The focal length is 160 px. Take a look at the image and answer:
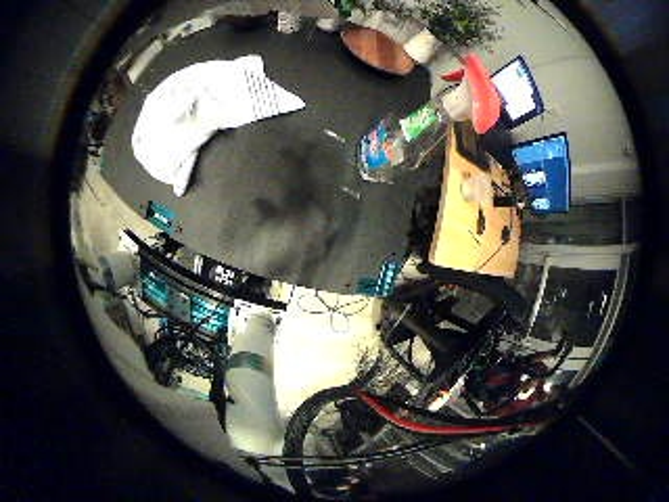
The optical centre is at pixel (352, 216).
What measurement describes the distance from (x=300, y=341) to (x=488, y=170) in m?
1.79

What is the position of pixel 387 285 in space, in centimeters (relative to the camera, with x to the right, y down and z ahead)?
(8.2, 18.6, 37.1)

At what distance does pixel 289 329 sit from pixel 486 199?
152.5 cm

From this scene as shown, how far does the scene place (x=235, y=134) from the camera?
241 mm

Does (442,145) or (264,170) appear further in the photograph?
(442,145)

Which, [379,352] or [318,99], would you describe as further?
[379,352]

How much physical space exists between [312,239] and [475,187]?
1.730 feet

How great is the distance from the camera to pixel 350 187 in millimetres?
333

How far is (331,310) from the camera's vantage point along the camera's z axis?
115.2 centimetres

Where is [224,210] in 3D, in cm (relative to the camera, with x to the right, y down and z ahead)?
(-24.0, -0.3, 23.5)

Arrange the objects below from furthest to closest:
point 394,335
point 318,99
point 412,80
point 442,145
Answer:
point 394,335
point 442,145
point 412,80
point 318,99

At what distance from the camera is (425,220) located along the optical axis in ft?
4.55

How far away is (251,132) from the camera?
0.26 m

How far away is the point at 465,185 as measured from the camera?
49.3 cm

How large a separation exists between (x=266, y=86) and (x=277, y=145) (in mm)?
125

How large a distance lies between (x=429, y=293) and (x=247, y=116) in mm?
1617

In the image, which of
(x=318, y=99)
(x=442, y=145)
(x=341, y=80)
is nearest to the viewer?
(x=318, y=99)

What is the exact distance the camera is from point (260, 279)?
26.43 inches

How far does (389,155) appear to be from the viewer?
9.15 inches

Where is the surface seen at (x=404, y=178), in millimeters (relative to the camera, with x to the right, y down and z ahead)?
(128, -87, 394)

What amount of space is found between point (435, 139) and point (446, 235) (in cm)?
38.5

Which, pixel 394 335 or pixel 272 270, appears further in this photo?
pixel 394 335

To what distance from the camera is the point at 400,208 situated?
1.259 feet
